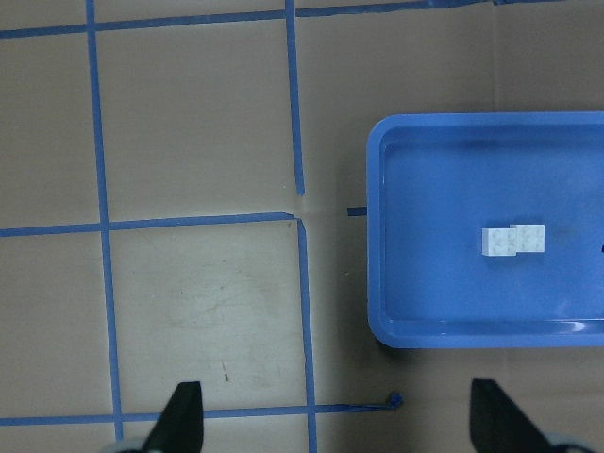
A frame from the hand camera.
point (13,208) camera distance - 536 mm.
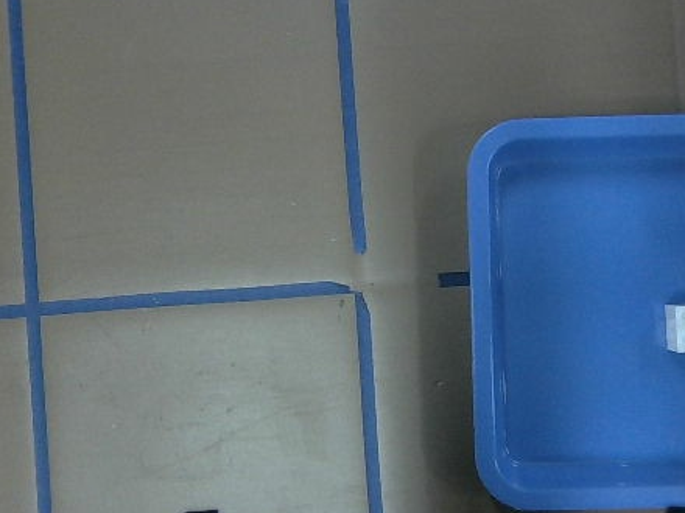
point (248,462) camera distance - 527 mm.
